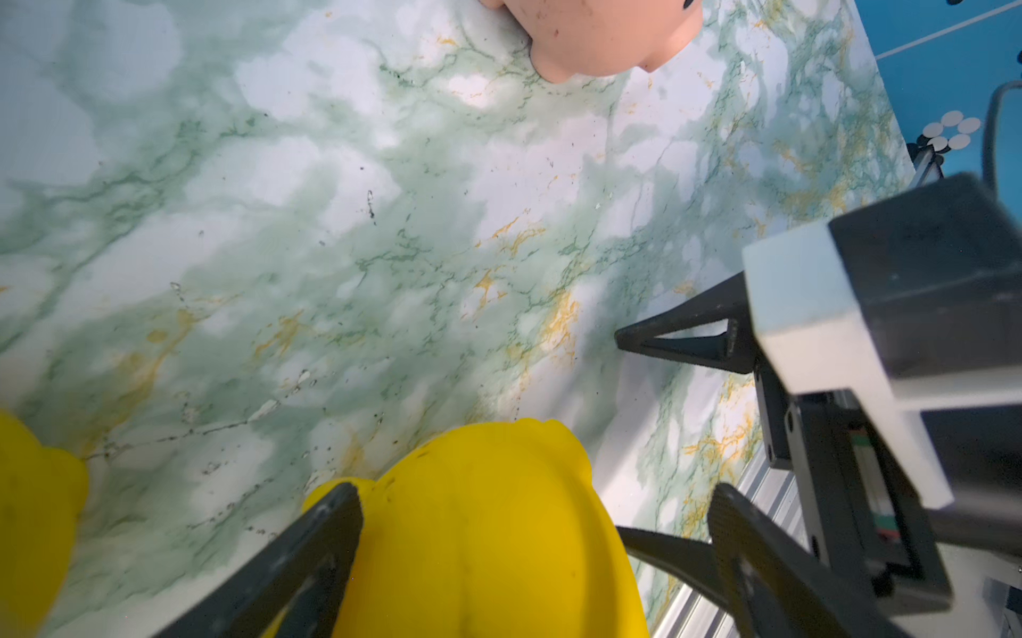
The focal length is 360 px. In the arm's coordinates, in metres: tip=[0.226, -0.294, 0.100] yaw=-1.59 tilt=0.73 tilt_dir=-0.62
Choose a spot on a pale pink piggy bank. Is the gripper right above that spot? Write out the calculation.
Pale pink piggy bank: at (591, 36)
Going straight down, the gripper lands at: (446, 432)
Offset right in the picture ≈ 0.049 m
Offset up in the picture ≈ 0.171 m
Picture right, in the arm's axes = (cos(yaw), sin(yaw)) = (cos(-1.59), sin(-1.59)) = (-0.019, -1.000)
Picture up, in the arm's axes = (-sin(yaw), cos(yaw)) = (1.000, -0.019)
Move = offset right × picture right + offset up × picture up = 0.049 × (-0.019, -1.000) + 0.171 × (1.000, -0.019) = (0.170, -0.052) m
Target = tip + move = (0.226, -0.294) + (0.170, -0.052) = (0.396, -0.346) m
Length of the move = √(0.170² + (-0.052)²) = 0.178 m
Lined up (within 0.02 m)? 0.178 ≥ 0.02, so no
